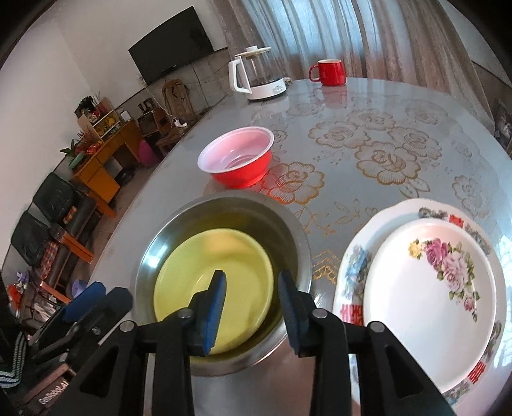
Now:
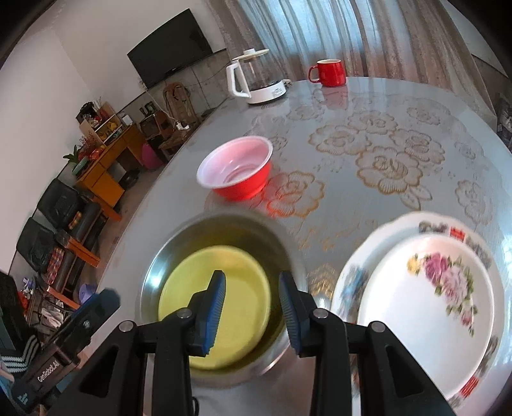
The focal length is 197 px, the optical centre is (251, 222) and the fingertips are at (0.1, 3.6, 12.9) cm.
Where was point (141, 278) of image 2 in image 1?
[138, 262]
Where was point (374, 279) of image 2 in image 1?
[377, 262]
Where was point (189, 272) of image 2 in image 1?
[189, 255]
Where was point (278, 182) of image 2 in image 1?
[278, 171]
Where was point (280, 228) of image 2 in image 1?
[283, 211]
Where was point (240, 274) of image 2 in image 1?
[241, 257]
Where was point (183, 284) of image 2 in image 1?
[182, 265]
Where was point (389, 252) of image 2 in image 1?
[391, 236]
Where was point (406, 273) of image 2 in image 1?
[408, 257]
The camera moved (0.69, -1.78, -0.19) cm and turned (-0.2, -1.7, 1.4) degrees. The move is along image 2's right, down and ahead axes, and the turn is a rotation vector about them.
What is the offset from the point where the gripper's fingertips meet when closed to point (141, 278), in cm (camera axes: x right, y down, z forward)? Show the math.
Match in image 1: (138, 262)
Lens distortion: too large to triangulate
Depth by eye ≈ 19.0 cm
Right of the camera ≈ -12.3 cm
Down from the camera ≈ 6.2 cm
From the fingertips = (right, down, depth) - fingertips = (-12.3, 6.2, 19.0) - (0.1, 3.6, 12.9) = (-12.4, 2.6, 6.1) cm
If I closed now, would that point be between the fingertips? no
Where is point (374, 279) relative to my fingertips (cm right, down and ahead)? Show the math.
Match in image 1: (377, 262)
Lens distortion: too large to triangulate
Depth by eye ≈ 12.4 cm
Right of the camera ≈ 9.3 cm
Down from the camera ≈ 4.3 cm
From the fingertips = (right, down, depth) - fingertips = (9.3, 4.3, 12.4) - (0.1, 3.6, 12.9) = (9.2, 0.7, -0.5) cm
If I closed now, would that point be between the fingertips? no
